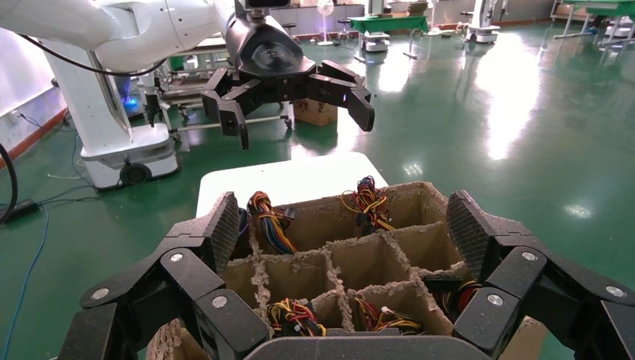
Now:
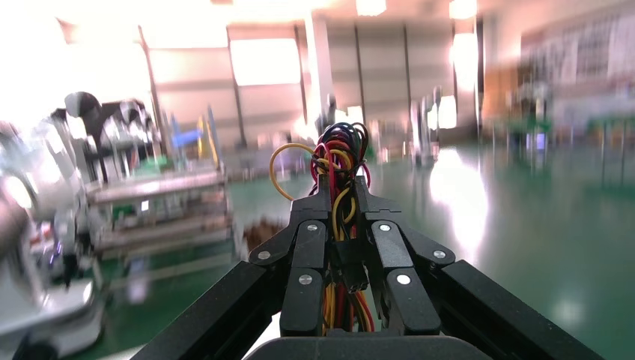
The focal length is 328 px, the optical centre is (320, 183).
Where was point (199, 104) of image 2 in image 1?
out of view
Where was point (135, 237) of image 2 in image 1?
[191, 89]
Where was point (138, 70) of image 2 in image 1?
out of view
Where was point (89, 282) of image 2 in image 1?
[164, 123]
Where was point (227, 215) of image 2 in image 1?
hidden
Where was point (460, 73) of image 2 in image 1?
out of view
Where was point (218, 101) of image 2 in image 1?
out of view
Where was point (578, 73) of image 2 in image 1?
out of view
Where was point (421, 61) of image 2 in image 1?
out of view
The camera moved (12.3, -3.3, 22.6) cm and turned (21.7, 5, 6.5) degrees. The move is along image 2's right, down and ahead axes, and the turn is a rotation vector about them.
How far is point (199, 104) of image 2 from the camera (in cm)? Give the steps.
Match in image 1: out of view, so can't triangulate
Estimated depth ≈ 789.8 cm
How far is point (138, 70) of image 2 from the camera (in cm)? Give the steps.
Match in image 1: out of view, so can't triangulate
Estimated depth ≈ 735.7 cm
